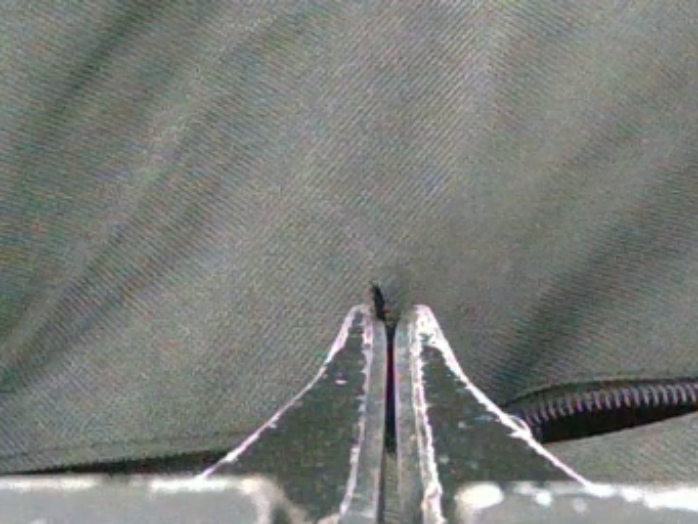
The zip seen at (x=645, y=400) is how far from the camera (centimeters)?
I'd say 18.8 centimeters.
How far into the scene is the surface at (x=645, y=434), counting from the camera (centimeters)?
I'd estimate 18.6 centimeters.
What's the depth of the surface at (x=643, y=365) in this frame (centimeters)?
19.1 centimeters.
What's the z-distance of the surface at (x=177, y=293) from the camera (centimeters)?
Close to 18.7 centimeters.
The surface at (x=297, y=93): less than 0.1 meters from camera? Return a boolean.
false
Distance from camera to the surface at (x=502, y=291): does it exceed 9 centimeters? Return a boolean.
true
